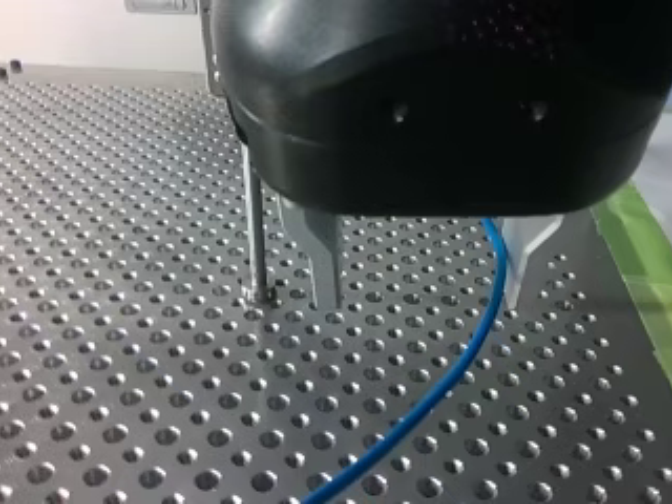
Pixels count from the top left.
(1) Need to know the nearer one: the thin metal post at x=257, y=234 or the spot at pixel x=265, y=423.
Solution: The spot at pixel x=265, y=423.
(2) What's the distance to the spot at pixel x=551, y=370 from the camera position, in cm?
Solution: 28.4 centimeters.
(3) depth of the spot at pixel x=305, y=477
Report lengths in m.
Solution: 0.232 meters.
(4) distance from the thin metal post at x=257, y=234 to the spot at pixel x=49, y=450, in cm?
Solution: 12.8 centimeters.
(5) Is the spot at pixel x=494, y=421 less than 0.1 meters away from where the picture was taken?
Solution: No.
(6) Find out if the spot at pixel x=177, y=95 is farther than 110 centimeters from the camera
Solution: No.
